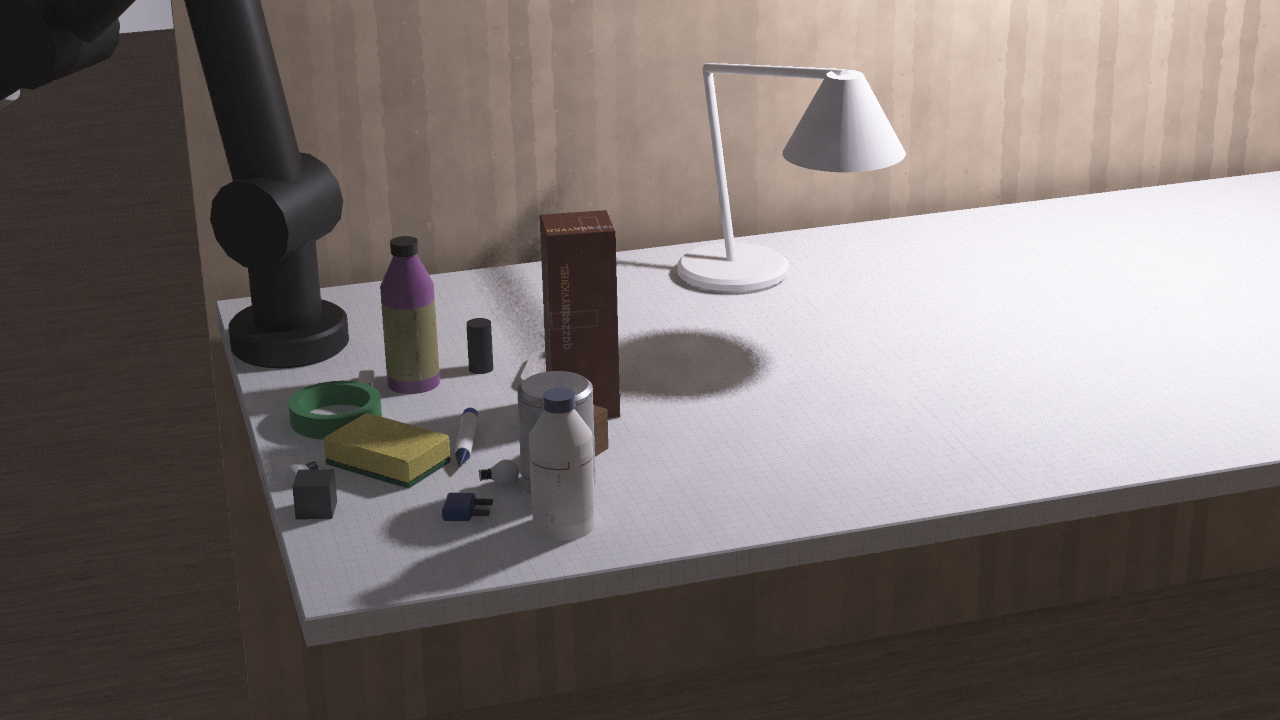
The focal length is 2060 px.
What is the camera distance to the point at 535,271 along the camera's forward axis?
260.0 centimetres

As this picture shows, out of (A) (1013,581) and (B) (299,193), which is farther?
(A) (1013,581)

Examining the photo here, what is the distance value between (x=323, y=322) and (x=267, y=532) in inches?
17.54

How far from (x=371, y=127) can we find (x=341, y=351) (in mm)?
314

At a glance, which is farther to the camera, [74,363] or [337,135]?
[74,363]

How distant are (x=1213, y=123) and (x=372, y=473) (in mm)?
1402

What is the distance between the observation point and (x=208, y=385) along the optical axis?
12.879ft

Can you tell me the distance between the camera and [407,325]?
223.5cm

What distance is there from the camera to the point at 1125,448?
6.932 ft

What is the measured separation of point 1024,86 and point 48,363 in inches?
84.06

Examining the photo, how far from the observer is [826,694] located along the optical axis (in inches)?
114.75

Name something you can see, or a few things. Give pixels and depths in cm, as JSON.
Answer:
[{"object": "bulb", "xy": [501, 472], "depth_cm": 205.0}, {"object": "box", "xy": [582, 301], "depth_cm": 214.2}]

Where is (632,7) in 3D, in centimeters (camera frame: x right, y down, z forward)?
(-0.9, -43.9, 256.5)

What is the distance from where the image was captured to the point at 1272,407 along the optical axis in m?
2.195

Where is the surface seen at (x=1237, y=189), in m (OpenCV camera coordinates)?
(0.821, -0.234, 2.832)

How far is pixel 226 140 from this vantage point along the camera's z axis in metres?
2.277

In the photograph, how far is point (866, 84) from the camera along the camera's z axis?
88.82 inches
